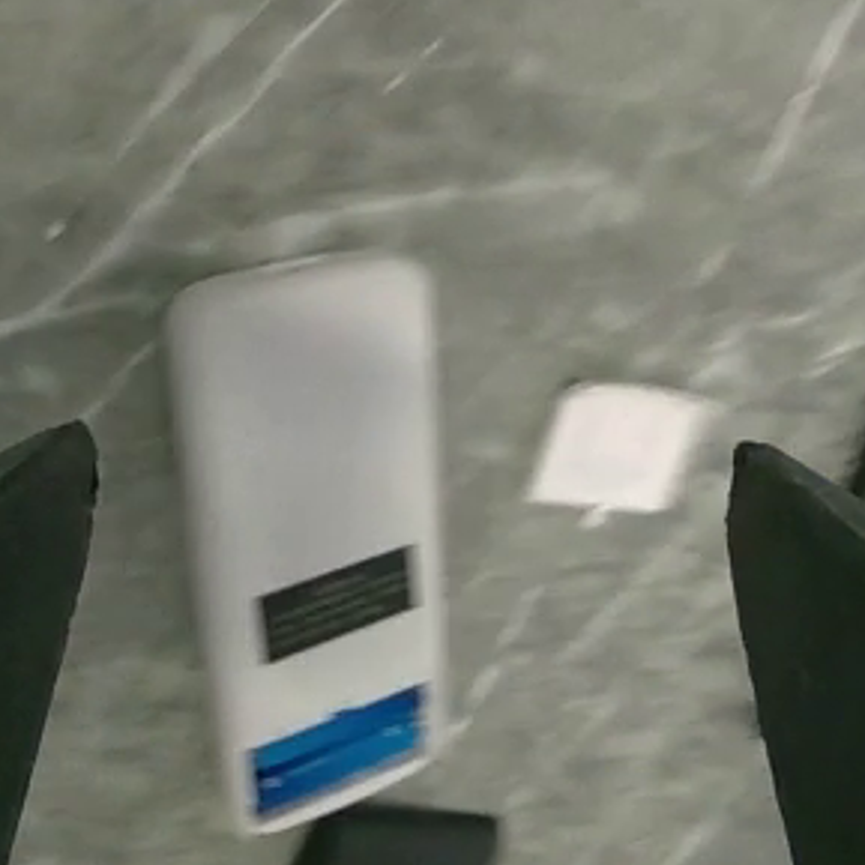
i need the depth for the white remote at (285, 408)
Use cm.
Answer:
23.2 centimeters
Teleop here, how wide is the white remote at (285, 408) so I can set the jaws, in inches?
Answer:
2.2 inches
